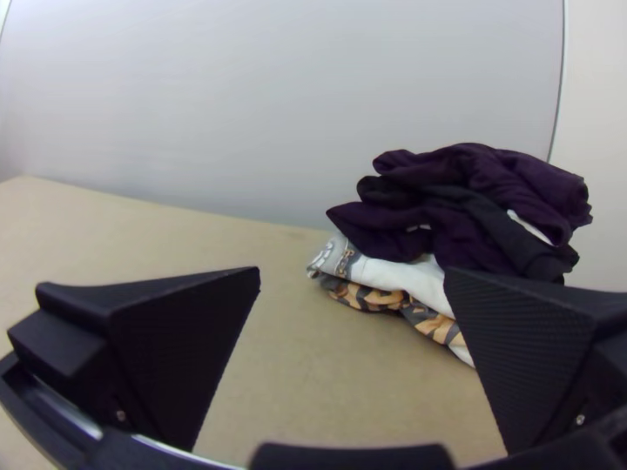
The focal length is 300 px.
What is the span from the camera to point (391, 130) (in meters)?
0.564

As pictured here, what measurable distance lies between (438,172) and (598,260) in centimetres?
92.6

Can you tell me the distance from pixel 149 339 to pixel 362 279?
0.901ft

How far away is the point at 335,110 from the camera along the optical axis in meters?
0.551

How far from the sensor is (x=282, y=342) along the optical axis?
0.284 m

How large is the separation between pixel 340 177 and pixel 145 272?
410mm

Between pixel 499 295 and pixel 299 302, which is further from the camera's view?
pixel 299 302

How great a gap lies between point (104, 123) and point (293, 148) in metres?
0.483

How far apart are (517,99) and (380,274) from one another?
1.879 ft

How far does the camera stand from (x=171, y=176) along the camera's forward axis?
0.599 m

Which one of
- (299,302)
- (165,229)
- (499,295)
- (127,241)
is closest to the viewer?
(499,295)

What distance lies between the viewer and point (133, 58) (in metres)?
0.505

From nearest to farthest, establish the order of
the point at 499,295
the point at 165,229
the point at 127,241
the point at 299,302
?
the point at 499,295 < the point at 299,302 < the point at 127,241 < the point at 165,229

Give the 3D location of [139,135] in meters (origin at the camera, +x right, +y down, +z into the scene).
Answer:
(-0.403, -0.209, 0.570)

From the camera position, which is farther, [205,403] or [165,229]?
[165,229]

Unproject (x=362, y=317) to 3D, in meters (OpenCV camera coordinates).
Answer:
(0.055, 0.096, 0.335)

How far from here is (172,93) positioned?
0.540 metres

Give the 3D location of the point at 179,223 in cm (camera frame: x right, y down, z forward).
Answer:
(-24.5, -1.6, 50.9)

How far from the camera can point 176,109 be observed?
21.73 inches

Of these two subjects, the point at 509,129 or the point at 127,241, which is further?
the point at 509,129

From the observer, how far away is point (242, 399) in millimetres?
211

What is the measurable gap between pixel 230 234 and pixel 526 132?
0.691 metres

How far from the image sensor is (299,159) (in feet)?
1.927
